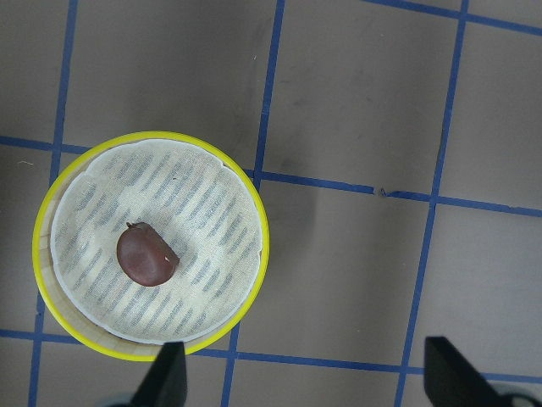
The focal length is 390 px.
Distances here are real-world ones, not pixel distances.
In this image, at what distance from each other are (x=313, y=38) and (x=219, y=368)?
44.5 cm

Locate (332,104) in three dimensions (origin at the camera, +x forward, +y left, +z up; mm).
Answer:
(503, -72, 124)

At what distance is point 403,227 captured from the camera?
0.526 meters

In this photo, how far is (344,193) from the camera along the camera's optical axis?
0.514 m

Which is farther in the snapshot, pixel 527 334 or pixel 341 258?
pixel 527 334

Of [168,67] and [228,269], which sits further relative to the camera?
[168,67]

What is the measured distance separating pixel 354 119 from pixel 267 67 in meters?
0.129

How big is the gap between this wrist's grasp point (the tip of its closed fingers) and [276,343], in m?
0.387

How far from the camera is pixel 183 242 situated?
1.358ft

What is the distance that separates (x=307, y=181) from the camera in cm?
50.9

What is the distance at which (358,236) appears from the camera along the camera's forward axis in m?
0.521

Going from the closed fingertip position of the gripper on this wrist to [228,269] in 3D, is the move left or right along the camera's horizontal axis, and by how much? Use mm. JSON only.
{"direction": "left", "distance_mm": 62}

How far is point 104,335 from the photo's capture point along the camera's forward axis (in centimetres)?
39.0

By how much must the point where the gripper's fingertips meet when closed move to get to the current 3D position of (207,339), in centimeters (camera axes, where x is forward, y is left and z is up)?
(24.1, 8.1, -8.2)

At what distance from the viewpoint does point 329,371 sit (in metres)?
0.535

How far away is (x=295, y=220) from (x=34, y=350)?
1.215ft

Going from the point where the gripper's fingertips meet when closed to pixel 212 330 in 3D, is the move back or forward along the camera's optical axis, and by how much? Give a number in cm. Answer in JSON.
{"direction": "forward", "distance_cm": 24.9}

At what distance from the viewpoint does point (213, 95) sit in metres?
0.488

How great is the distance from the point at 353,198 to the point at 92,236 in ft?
1.033

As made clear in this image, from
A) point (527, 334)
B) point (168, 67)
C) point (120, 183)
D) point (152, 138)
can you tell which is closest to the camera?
point (152, 138)

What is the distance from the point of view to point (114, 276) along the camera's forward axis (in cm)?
40.8

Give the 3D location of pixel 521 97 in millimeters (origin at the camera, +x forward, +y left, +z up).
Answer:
(526, -331, 139)

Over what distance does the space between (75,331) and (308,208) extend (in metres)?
0.295

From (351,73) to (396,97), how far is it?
0.068m

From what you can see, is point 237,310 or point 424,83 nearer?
point 237,310

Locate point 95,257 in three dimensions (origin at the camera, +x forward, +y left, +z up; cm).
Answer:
(40.6, 18.8, -5.9)

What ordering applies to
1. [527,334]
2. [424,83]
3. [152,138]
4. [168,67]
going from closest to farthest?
[152,138]
[168,67]
[424,83]
[527,334]
